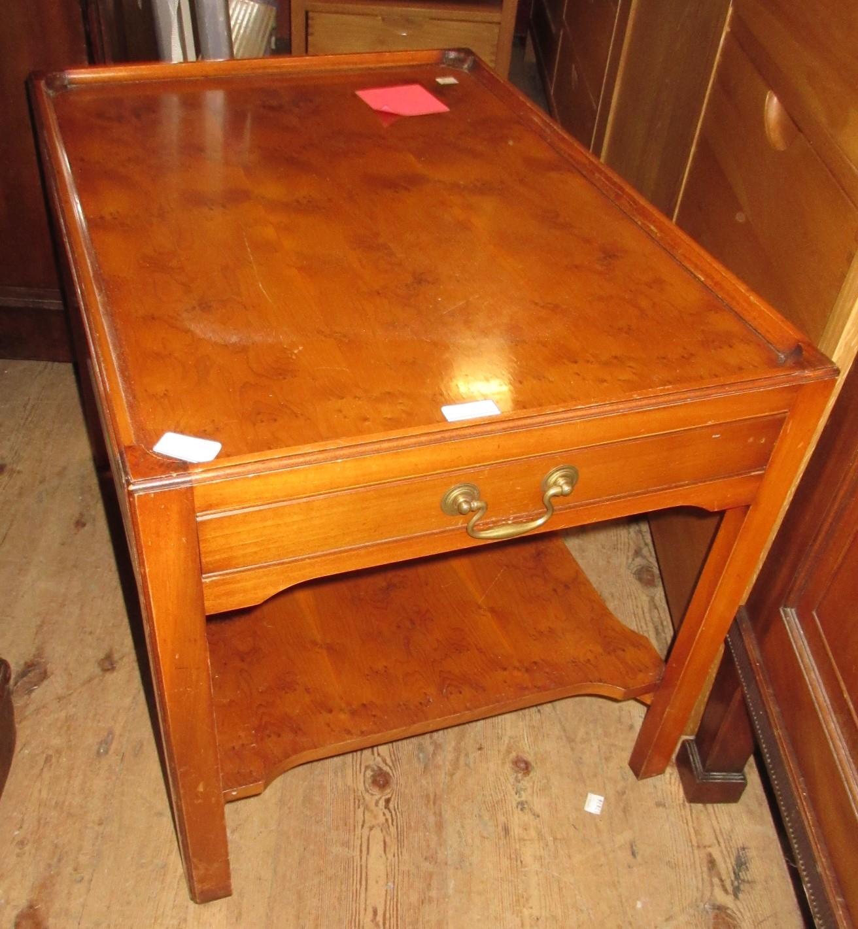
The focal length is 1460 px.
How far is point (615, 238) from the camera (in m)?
1.21
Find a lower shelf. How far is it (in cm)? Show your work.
Position in the image: (412, 655)
Edge pixels: (215, 696), (613, 614)
Apparent span = sqrt((613 - 215)**2 + (696 - 614)**2) = 406 px
Actual span ~ 36.4 cm
Depth = focal length * actual span / apparent span = 1460 * 36.4 / 406 = 130.9 cm
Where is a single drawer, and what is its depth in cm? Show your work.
Position in the image: (500, 484)
Edge pixels: (203, 558), (774, 438)
Apparent span = sqrt((774 - 203)**2 + (558 - 438)**2) = 583 px
Actual span ~ 41.3 cm
Depth = focal length * actual span / apparent span = 1460 * 41.3 / 583 = 103.4 cm
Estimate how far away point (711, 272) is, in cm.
115.4
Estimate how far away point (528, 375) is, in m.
1.04
